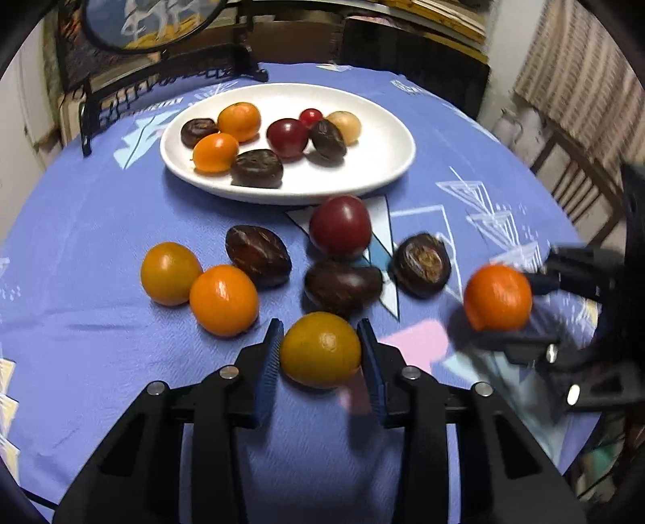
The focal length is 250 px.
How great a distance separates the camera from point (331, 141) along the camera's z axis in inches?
7.46

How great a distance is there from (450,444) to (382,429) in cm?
4.5

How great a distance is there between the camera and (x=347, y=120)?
217mm

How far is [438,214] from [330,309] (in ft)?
0.49

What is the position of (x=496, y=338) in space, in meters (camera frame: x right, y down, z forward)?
(0.096, 0.040, 0.105)

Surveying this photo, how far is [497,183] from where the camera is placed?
0.855 feet

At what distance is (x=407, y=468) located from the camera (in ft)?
0.14

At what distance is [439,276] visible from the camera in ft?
0.47

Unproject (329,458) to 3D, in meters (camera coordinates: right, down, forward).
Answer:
(0.005, 0.095, 0.094)

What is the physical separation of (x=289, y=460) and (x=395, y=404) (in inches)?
2.72

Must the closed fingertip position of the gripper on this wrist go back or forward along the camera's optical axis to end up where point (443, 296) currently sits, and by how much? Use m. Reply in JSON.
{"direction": "forward", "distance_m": 0.025}

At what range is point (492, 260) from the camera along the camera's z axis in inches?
7.10

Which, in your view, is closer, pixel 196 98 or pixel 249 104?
pixel 249 104

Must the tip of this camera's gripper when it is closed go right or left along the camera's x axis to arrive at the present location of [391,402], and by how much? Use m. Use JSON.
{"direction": "right", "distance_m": 0.023}

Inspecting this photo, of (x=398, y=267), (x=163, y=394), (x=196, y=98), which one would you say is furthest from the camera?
(x=196, y=98)

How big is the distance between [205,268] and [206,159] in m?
0.09

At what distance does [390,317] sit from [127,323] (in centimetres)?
16.6

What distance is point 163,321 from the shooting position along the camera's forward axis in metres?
0.12

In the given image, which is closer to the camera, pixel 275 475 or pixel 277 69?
pixel 275 475

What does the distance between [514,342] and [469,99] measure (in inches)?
65.20

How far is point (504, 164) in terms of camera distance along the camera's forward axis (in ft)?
0.98

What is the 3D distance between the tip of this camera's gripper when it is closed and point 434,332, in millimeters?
73

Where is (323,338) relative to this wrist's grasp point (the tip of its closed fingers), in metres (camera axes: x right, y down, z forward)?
(0.002, -0.004, -0.031)

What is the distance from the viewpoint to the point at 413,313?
146 mm

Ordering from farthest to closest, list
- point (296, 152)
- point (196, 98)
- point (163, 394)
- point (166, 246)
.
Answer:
1. point (196, 98)
2. point (296, 152)
3. point (166, 246)
4. point (163, 394)

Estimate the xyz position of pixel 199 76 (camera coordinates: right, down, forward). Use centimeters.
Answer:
(-24.6, -38.8, 35.4)

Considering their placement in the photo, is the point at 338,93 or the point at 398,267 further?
the point at 338,93
